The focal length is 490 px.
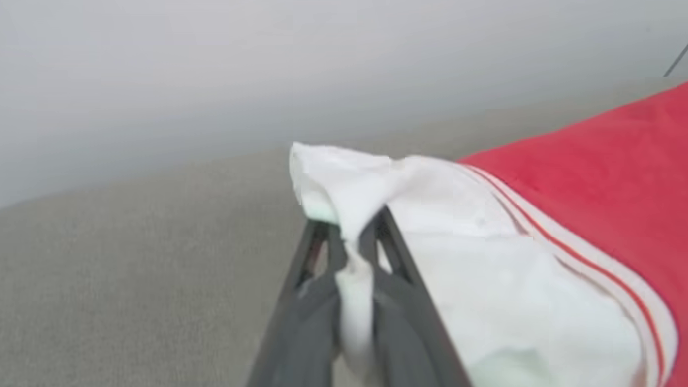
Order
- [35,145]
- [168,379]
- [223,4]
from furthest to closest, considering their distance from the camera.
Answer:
1. [35,145]
2. [223,4]
3. [168,379]

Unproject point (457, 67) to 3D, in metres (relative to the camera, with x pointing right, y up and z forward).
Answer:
(0.142, 0.156, 0.598)

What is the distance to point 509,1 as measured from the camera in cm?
52.3

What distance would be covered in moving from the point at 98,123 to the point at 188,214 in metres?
0.215

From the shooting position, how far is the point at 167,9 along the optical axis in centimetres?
45.3

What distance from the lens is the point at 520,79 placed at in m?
0.643

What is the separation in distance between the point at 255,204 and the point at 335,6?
21.7cm

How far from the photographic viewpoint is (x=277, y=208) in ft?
1.456

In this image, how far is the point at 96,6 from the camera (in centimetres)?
43.7

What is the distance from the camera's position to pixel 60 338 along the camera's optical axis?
15.44 inches

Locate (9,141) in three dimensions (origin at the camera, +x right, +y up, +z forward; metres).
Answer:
(-0.384, 0.059, 0.561)

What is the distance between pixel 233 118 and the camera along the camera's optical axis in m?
0.601

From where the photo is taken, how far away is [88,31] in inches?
18.02

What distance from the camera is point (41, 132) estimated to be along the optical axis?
0.560 m

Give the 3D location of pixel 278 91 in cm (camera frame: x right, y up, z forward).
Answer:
(-7.8, 12.0, 57.6)

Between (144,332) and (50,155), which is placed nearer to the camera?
(144,332)

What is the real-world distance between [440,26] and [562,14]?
153mm

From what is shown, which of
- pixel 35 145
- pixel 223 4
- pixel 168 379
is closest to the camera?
pixel 168 379

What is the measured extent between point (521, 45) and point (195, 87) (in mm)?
394

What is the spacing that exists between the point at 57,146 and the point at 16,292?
0.232 meters

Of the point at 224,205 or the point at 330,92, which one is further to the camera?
the point at 330,92

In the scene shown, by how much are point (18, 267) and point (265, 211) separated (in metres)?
0.211

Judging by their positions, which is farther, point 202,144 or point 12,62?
point 202,144
